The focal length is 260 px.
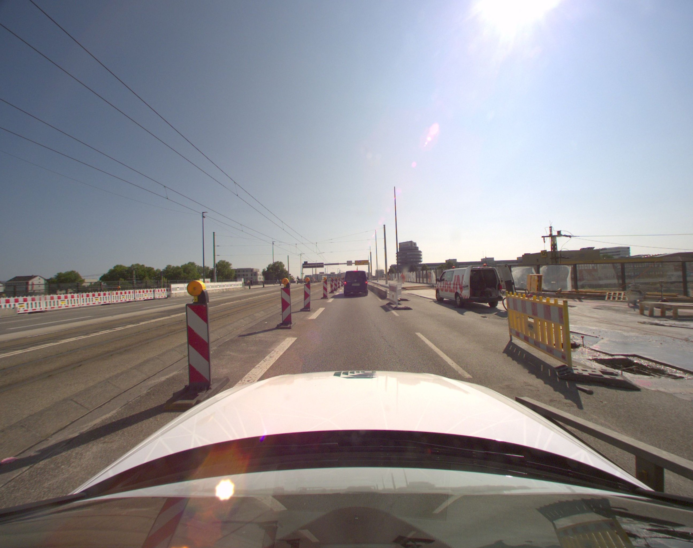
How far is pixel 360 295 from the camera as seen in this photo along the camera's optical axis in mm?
20338

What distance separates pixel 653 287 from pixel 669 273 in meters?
0.87

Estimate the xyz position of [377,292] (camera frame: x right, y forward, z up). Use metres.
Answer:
(2.29, 22.35, -1.68)

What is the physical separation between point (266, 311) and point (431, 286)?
75.7 ft

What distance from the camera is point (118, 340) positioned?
19.6ft

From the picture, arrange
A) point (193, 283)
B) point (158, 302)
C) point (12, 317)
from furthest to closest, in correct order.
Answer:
point (193, 283) > point (158, 302) > point (12, 317)

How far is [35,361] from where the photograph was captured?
15.5 feet

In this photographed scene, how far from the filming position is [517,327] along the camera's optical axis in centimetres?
551

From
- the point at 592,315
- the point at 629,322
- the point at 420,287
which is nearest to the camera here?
the point at 629,322

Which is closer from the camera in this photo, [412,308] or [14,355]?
[14,355]

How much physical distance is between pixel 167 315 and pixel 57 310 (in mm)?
14835

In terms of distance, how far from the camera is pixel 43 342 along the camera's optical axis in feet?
20.5

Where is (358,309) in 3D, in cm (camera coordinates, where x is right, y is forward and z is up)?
(32, 1182, -167)

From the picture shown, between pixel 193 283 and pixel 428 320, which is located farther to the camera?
pixel 193 283

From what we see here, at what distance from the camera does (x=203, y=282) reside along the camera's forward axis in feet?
131

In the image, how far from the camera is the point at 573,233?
27118 millimetres

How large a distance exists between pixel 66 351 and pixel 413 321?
8515 millimetres

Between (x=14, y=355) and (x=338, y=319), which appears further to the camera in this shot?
(x=338, y=319)

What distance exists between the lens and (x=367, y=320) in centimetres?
885

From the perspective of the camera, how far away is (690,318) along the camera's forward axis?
953 cm

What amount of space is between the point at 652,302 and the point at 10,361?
758 inches

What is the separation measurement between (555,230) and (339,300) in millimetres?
25492

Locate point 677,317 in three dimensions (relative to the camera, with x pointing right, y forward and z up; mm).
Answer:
(12262, 9739, -1680)
